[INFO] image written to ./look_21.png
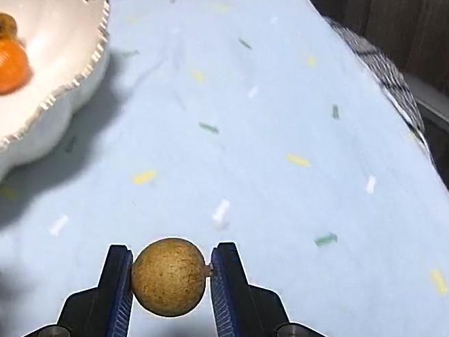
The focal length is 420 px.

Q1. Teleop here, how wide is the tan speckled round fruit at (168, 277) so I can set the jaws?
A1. 2.1 cm

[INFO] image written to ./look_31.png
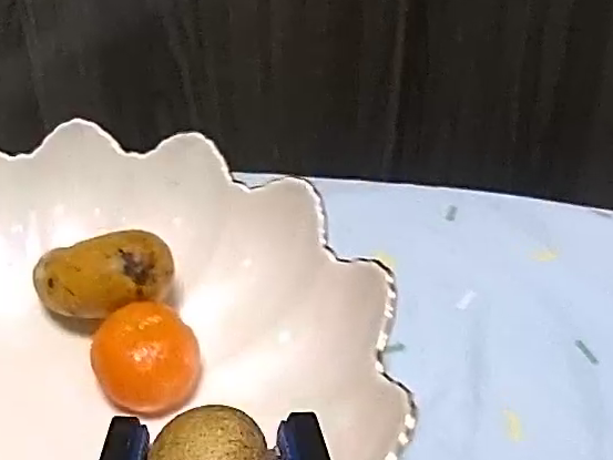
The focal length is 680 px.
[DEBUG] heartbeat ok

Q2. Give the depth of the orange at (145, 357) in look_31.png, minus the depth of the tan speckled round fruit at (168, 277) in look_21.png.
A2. 16.1 cm

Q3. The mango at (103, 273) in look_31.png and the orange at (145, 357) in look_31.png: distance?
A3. 4.2 cm

